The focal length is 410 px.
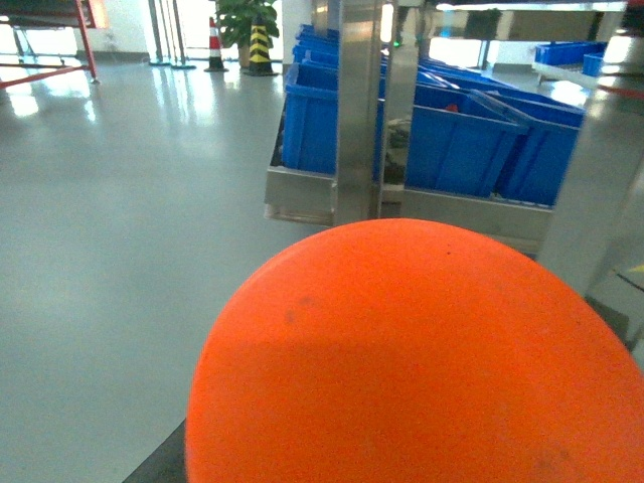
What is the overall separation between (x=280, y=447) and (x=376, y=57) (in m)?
0.657

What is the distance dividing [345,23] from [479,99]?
538mm

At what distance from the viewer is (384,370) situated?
0.068 m

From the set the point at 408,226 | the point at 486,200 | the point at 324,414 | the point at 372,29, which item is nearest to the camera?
the point at 324,414

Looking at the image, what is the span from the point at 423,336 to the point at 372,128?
0.650m

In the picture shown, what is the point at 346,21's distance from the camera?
23.57 inches

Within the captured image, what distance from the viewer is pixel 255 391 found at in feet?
0.228

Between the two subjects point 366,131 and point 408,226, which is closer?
point 408,226

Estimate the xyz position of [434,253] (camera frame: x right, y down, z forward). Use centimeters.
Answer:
(2.2, 0.0, 8.6)

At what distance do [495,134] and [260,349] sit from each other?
2.723 feet

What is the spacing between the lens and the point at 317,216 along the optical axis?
82.6 cm

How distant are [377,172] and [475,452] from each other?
2.383 feet

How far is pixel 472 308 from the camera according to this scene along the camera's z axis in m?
0.076

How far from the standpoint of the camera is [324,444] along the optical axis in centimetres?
6.3

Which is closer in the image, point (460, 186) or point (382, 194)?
point (382, 194)

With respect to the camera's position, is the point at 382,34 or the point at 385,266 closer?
the point at 385,266

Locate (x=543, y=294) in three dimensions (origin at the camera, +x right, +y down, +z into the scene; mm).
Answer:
(43, 9, 82)

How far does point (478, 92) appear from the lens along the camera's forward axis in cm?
103.8

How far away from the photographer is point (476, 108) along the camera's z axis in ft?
3.283

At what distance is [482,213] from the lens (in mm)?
835

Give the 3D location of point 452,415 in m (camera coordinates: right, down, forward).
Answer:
(0.020, 0.026, 0.064)

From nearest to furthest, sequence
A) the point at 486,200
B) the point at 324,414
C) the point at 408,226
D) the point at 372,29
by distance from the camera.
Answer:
1. the point at 324,414
2. the point at 408,226
3. the point at 372,29
4. the point at 486,200
